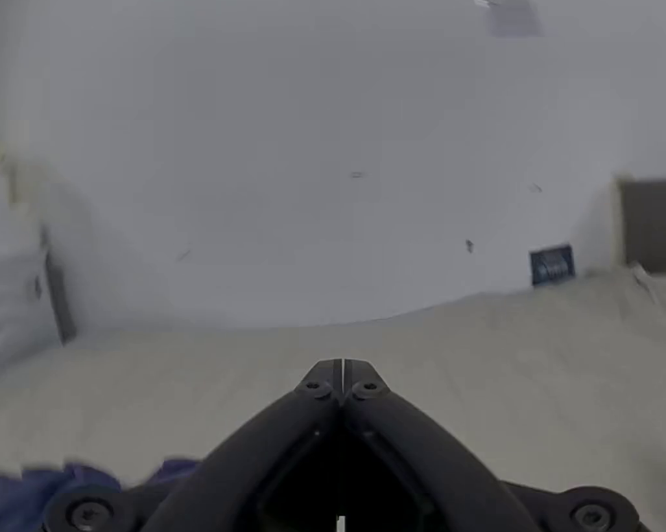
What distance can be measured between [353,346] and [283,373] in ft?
0.708

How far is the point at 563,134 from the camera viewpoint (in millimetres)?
1058

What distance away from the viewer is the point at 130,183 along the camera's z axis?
4.038ft

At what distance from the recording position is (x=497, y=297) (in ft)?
3.851

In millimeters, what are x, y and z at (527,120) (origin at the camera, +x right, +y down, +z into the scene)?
(666, -475, 1064)

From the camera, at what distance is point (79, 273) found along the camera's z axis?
4.359 feet

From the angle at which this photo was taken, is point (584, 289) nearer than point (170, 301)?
Yes

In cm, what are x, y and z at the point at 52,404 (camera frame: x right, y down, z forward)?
(-57.3, 31.4, 59.3)

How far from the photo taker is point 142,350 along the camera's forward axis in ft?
3.100

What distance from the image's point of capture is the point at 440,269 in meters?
1.178

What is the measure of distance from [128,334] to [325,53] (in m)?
1.141

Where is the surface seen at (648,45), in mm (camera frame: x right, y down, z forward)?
(1306, -835, 928)

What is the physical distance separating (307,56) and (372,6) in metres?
0.294

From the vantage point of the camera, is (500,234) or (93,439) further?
(500,234)

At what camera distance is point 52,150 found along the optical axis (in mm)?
1249

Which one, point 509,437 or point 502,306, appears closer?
point 509,437

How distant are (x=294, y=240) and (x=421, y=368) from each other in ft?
2.031

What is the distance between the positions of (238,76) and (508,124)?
944 millimetres

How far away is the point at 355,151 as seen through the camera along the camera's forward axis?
113.4cm

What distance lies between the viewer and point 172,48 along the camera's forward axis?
112.2 centimetres

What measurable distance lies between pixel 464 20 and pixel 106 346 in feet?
5.152
